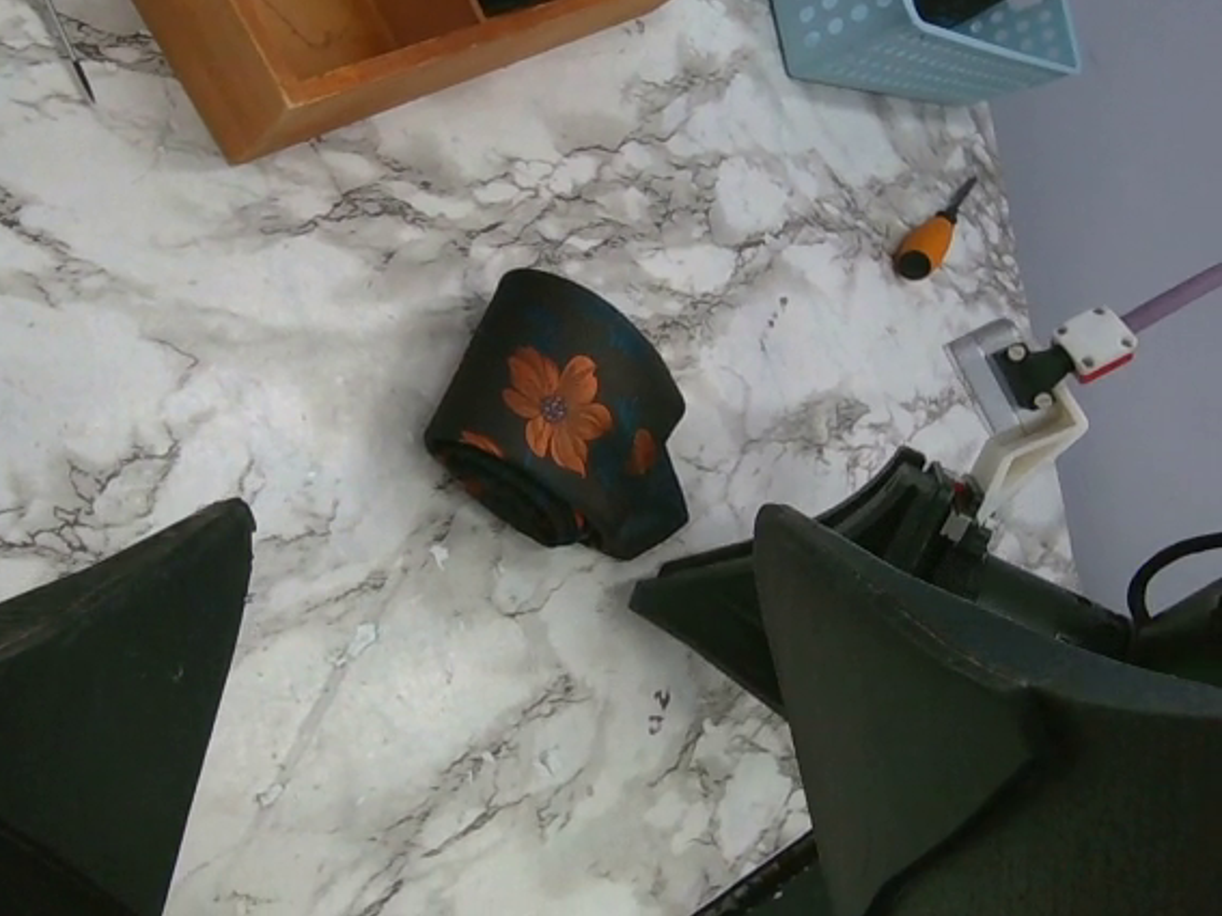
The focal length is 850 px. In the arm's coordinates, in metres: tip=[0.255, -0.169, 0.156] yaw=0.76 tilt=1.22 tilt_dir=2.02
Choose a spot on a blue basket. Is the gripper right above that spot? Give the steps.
Blue basket: at (850, 29)
Going straight down, the gripper lands at: (213, 562)
Error right in the picture ≈ 0.310 m
Error up in the picture ≈ 0.309 m
Picture right, in the arm's axes = (cos(yaw), sin(yaw)) = (cos(0.76), sin(0.76)) = (0.725, 0.689)
Picture up, in the arm's axes = (-sin(yaw), cos(yaw)) = (-0.689, 0.725)
Move = error right × picture right + error up × picture up = 0.310 × (0.725, 0.689) + 0.309 × (-0.689, 0.725) = (0.012, 0.438) m
New position = tip + move = (0.255, -0.169) + (0.012, 0.438) = (0.267, 0.269) m
Distance to move = √(0.012² + 0.438²) = 0.438 m
Lined up (within 0.02 m)? 0.438 ≥ 0.02, so no
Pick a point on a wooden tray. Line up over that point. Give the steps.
Wooden tray: at (304, 11)
Going straight down, the gripper lands at: (213, 562)
Error right in the picture ≈ 0.011 m
Error up in the picture ≈ 0.194 m
Picture right, in the arm's axes = (cos(yaw), sin(yaw)) = (cos(0.76), sin(0.76)) = (0.725, 0.689)
Picture up, in the arm's axes = (-sin(yaw), cos(yaw)) = (-0.689, 0.725)
Move = error right × picture right + error up × picture up = 0.011 × (0.725, 0.689) + 0.194 × (-0.689, 0.725) = (-0.126, 0.148) m
New position = tip + move = (0.255, -0.169) + (-0.126, 0.148) = (0.129, -0.021) m
Distance to move = √((-0.126)² + 0.148²) = 0.194 m
Lined up before moving (within 0.02 m)? 0.194 ≥ 0.02, so no
